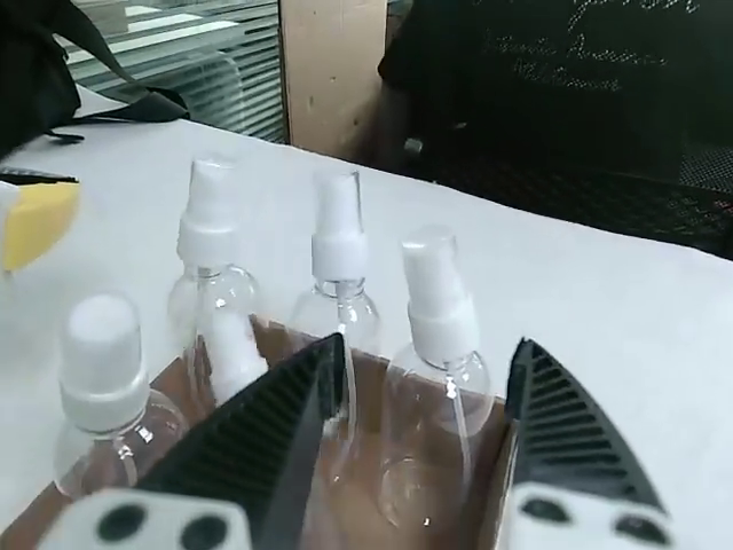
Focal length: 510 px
Question: Tell me: the point at column 46, row 340 or the cardboard box at column 490, row 481, which is nearer the camera?
a: the cardboard box at column 490, row 481
b: the point at column 46, row 340
Answer: a

Question: Estimate depth: the point at column 186, row 533.
a: 7.1 centimetres
b: 4.7 centimetres
Answer: a

Question: Need depth of the point at column 668, row 307 from the camera.
a: 21.2 centimetres
b: 40.8 centimetres
c: 150.2 centimetres
d: 78.3 centimetres
Answer: b

Question: In terms of depth, which comes first from the camera: the point at column 404, row 205 or the point at column 424, row 297?
a: the point at column 404, row 205
b: the point at column 424, row 297
Answer: b

Question: What's the camera's distance to the point at column 46, row 83?
a: 27.6 centimetres
b: 55.1 centimetres
c: 13.9 centimetres
Answer: b

Question: How far back from the lens is the point at column 118, row 150?
a: 59.3 centimetres
b: 126.2 centimetres
Answer: a

